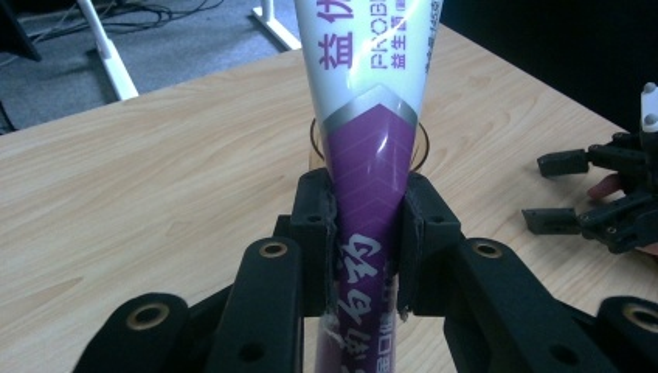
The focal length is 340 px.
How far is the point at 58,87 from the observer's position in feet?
4.328

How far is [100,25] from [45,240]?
1.432 m

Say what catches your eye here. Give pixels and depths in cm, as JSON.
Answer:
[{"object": "white-and-purple plastic toothpaste tube", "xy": [371, 117], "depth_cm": 8.2}]

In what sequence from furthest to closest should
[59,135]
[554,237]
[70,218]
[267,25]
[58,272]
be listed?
[267,25] → [59,135] → [554,237] → [70,218] → [58,272]

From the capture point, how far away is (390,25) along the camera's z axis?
0.251 feet

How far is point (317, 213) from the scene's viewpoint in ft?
0.265

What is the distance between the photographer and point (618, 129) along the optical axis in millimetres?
413

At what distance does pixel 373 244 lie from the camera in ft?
0.294

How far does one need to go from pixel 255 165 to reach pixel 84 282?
6.44 inches

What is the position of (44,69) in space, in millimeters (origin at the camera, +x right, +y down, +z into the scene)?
(-1180, -487, 1385)

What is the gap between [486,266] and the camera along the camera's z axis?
67 millimetres

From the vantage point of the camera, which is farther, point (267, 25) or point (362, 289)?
point (267, 25)

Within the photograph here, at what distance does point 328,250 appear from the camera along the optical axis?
0.080m

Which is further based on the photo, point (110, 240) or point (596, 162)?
point (596, 162)

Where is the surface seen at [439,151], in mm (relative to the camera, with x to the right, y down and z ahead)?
(119, -38, 361)

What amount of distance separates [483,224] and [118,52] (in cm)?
173.7

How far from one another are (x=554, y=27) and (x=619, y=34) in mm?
190

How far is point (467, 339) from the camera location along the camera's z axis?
6.9 cm
